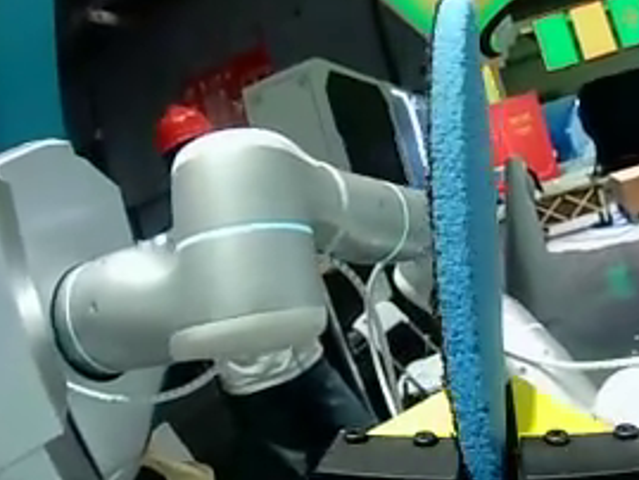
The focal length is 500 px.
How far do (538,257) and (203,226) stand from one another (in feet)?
11.418

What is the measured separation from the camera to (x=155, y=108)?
24.926ft

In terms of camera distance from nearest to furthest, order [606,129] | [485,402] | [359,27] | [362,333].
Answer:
[485,402] → [362,333] → [606,129] → [359,27]

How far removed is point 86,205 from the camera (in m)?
0.557

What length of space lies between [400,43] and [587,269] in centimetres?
517.3

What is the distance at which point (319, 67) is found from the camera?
545.9cm

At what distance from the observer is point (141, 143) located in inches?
302.13

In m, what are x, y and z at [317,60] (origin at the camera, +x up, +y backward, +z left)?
(1.999, -5.489, 0.103)

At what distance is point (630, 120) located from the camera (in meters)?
5.329

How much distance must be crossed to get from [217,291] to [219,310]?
15 mm

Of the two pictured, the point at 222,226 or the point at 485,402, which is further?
the point at 222,226

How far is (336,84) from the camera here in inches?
222.39

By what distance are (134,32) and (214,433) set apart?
6619mm

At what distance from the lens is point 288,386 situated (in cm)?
158.5

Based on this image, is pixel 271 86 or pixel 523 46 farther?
pixel 523 46

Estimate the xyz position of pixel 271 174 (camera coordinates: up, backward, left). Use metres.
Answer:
(0.052, -0.414, 0.040)

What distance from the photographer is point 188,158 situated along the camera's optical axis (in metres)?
0.411
